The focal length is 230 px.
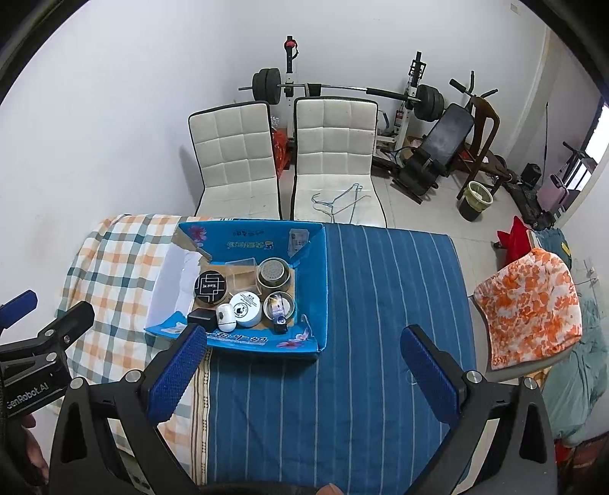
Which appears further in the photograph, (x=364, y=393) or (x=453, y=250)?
(x=453, y=250)

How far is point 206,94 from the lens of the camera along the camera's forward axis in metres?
1.164

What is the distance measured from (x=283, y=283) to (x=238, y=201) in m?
0.763

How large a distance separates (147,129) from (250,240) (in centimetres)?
82.5

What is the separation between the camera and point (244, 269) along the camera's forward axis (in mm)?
535

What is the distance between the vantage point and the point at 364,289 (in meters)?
0.517

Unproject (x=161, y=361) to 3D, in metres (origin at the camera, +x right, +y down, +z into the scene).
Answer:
(-0.055, 0.040, 0.073)

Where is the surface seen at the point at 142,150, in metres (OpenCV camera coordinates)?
(-0.699, -0.470, 0.768)

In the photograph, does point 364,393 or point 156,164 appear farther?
point 156,164

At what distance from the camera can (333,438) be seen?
349 millimetres

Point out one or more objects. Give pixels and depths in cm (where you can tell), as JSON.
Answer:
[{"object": "blue striped cloth", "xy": [381, 305], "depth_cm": 49.6}, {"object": "round black tin", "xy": [209, 284], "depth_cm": 48.5}, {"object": "white round jar", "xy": [246, 303], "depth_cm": 45.7}, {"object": "black cube", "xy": [203, 318], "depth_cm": 41.5}, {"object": "open blue cardboard box", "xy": [308, 289], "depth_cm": 45.4}, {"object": "orange floral cushion", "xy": [529, 301]}]

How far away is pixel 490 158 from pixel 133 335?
8.325 feet

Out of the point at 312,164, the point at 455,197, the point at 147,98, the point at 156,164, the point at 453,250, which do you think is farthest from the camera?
the point at 455,197

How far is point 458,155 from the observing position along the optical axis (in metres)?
1.562

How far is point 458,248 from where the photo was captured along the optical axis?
1.434m

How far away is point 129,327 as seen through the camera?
17.82 inches

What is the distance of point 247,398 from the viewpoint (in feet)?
1.285

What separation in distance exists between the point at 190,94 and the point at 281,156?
0.841 metres
